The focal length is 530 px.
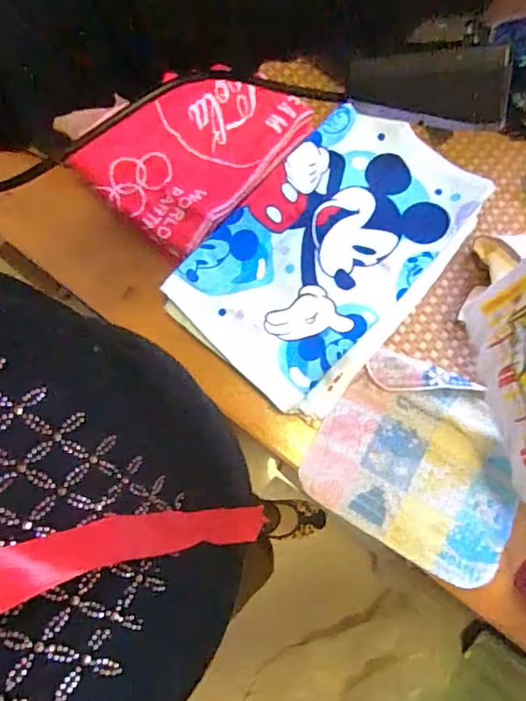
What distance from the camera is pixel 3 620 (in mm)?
195

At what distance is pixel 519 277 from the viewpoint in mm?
457

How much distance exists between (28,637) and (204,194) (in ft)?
1.632

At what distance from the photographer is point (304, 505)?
1240 millimetres

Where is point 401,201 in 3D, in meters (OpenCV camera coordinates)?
(0.161, -0.174, 0.620)

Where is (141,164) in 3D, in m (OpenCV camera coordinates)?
(-0.140, -0.215, 0.614)

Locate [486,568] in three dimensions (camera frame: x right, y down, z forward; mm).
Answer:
(246, 240, 586)

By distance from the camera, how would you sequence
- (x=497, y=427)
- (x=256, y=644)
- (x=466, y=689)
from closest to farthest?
(x=497, y=427) → (x=466, y=689) → (x=256, y=644)

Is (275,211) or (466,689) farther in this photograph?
(466,689)

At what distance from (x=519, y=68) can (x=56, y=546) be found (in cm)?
65.2

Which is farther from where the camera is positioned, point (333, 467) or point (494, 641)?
point (494, 641)

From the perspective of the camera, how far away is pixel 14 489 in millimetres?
214

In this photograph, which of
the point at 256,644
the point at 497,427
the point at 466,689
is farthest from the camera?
the point at 256,644

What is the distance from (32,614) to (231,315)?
0.411m

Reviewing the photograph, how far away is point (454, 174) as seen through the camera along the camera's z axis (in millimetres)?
632

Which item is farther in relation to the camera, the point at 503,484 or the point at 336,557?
the point at 336,557

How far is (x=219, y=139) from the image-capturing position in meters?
0.630

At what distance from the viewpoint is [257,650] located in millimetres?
1195

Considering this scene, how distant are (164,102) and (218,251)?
0.202 metres

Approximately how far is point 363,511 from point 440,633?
2.226 ft

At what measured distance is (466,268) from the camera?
0.660 meters

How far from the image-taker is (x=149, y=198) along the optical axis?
61.2 cm

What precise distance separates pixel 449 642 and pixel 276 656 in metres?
0.373
